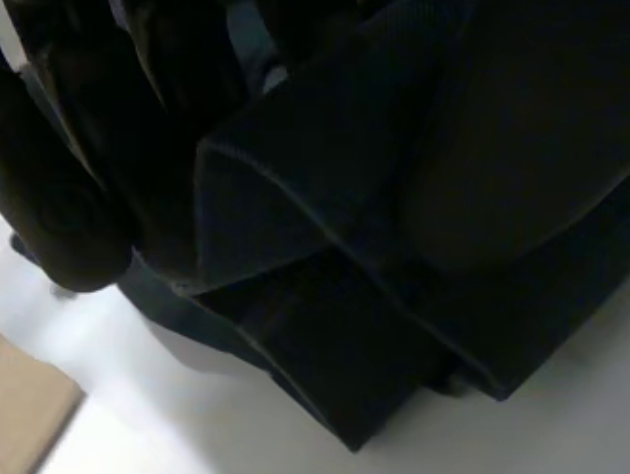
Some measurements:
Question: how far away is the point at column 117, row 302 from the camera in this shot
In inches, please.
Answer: About 9.8 inches.

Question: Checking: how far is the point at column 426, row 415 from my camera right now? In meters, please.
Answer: About 0.161 meters.

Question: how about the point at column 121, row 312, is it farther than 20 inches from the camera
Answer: No.

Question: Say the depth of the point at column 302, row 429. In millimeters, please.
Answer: About 176 millimeters.

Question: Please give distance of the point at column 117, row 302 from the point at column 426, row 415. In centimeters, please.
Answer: About 12.7 centimeters.

